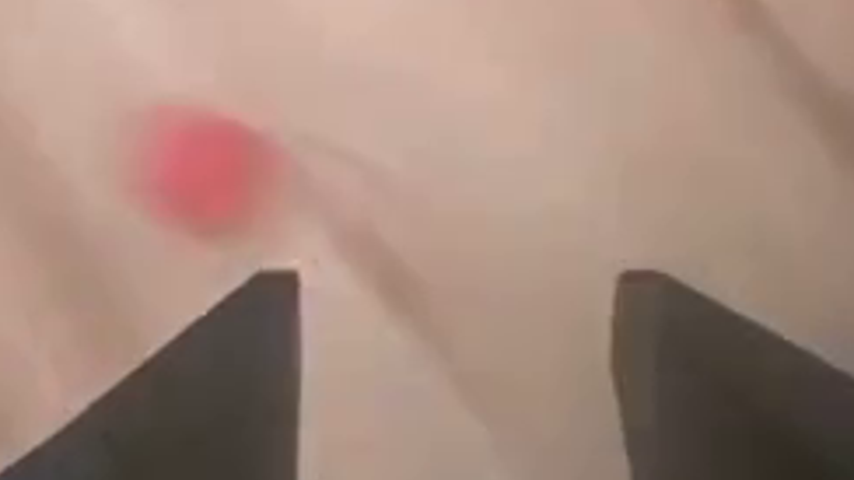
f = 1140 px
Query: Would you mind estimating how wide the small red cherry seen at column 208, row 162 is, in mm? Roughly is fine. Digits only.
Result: 31
